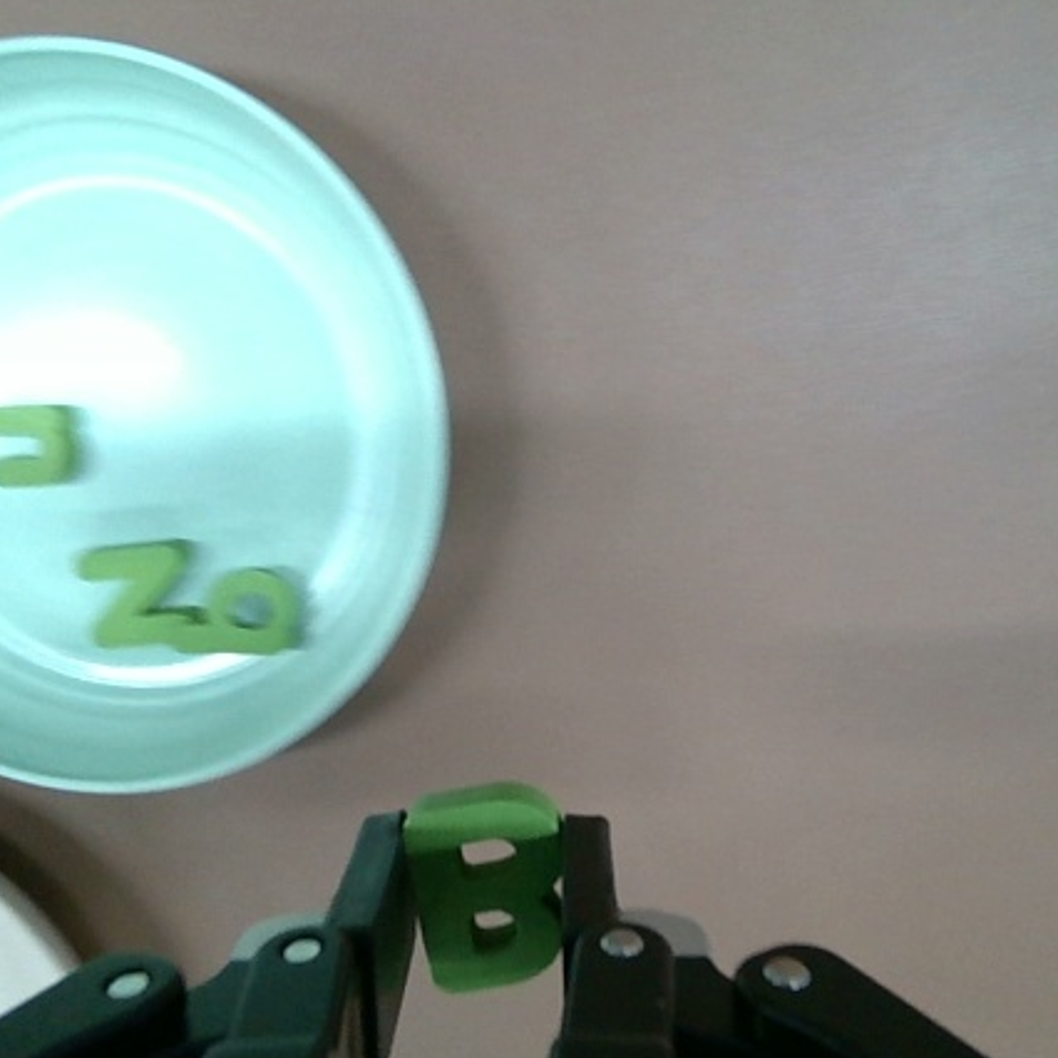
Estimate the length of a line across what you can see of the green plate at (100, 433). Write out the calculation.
Actual span ≈ 19.6 cm
Opposite edges: (98, 43), (98, 788)
Span in pixels = 788 - 43 = 745 px
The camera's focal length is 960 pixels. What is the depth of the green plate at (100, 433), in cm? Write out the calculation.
Distance from the camera = focal length × actual span / span in pixels = 960 × 19.6 / 745 = 25.3 cm
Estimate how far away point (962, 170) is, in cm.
25.2
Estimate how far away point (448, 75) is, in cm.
25.7
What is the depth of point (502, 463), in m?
0.273
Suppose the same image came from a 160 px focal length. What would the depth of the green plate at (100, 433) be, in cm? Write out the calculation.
Distance from the camera = focal length × actual span / span in pixels = 160 × 19.6 / 745 = 4.2 cm
